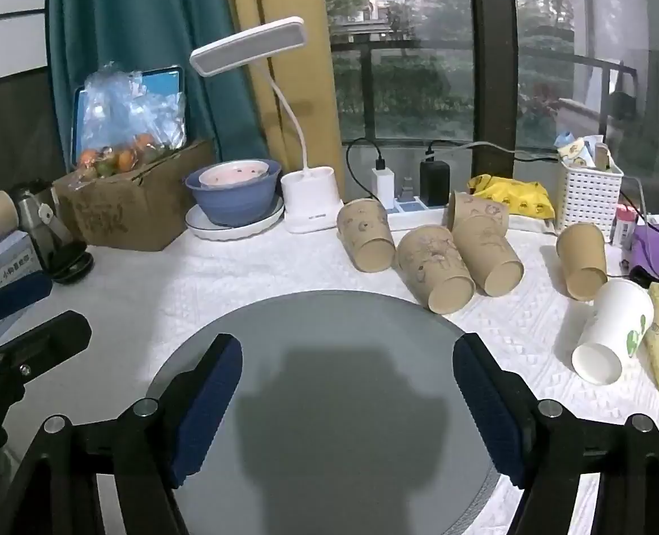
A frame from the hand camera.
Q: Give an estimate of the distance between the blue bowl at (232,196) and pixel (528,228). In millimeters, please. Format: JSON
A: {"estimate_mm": 457}
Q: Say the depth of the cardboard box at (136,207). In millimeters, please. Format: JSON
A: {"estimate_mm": 471}
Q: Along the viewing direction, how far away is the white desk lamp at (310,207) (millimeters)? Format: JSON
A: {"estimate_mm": 567}
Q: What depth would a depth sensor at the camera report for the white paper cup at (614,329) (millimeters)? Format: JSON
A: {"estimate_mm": 212}
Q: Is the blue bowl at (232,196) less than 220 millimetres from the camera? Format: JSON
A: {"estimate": false}
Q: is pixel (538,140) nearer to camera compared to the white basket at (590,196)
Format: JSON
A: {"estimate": false}
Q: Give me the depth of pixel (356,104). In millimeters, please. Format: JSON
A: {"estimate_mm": 659}
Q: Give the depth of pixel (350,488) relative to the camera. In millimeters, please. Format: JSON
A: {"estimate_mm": 202}
